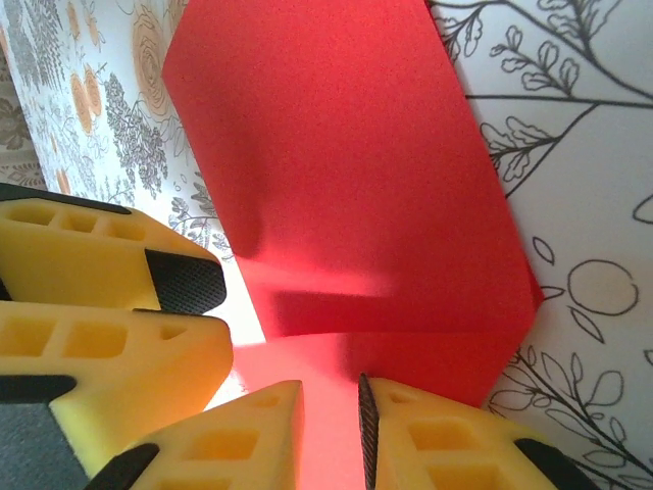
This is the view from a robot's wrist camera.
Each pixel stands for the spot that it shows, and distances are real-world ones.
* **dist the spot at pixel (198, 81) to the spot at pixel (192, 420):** 10.4 cm
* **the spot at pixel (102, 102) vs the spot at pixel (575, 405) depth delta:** 16.3 cm
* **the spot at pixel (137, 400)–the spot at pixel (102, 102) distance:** 21.5 cm
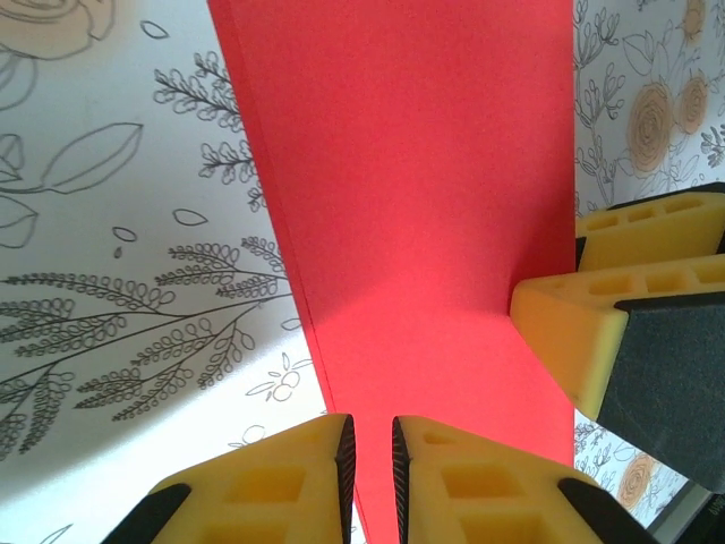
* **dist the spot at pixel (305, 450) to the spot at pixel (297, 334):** 4.5 cm
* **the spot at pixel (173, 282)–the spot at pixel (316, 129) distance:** 4.8 cm
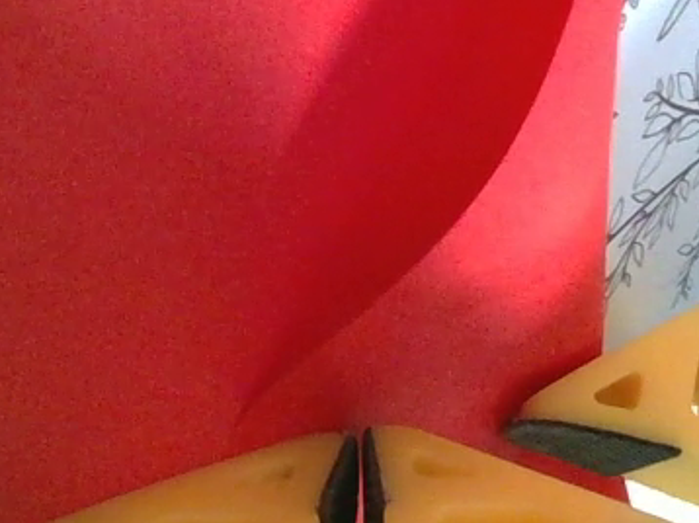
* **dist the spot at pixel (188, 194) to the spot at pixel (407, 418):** 4.8 cm
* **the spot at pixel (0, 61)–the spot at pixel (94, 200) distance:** 1.3 cm
